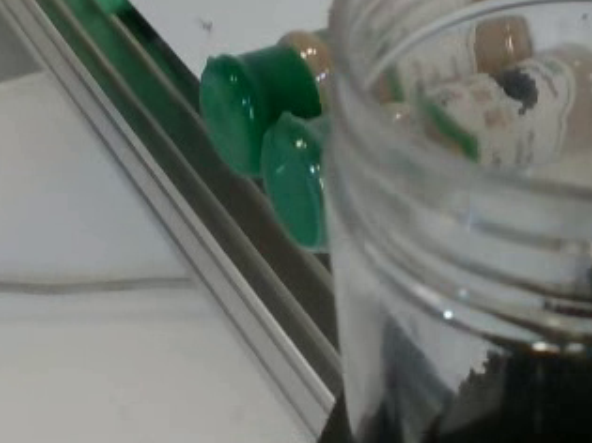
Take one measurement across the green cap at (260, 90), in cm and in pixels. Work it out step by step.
Actual span ~ 3.7 cm
Opposite edges: (211, 140), (297, 53)
Apparent span = sqrt((297 - 211)**2 + (140 - 53)**2) = 122 px
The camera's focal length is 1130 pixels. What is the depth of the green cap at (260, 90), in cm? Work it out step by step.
Distance from the camera = focal length * actual span / apparent span = 1130 * 3.7 / 122 = 34.3 cm
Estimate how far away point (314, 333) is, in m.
0.66
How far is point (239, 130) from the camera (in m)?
0.33
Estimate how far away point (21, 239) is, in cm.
80.8
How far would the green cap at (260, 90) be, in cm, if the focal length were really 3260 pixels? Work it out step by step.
Distance from the camera = focal length * actual span / apparent span = 3260 * 3.7 / 122 = 98.9 cm
